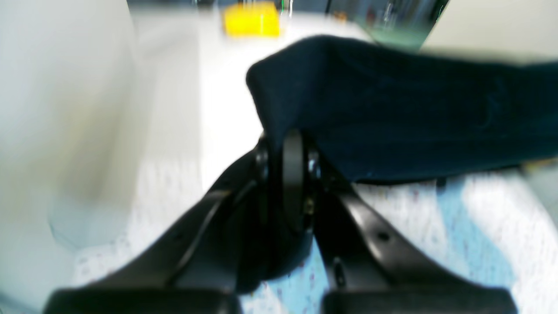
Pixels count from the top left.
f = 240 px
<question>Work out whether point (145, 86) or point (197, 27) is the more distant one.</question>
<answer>Point (197, 27).</answer>
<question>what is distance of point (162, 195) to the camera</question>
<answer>464 mm.</answer>
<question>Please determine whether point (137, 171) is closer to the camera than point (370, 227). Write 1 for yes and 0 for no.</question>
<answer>0</answer>
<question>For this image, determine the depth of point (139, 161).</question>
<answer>517 mm.</answer>
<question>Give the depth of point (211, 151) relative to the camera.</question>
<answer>544 mm.</answer>
